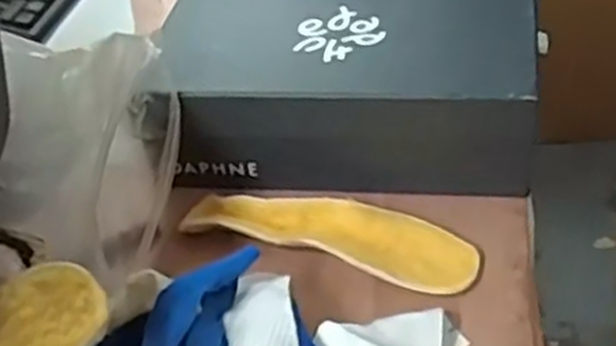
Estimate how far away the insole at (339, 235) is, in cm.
60.8
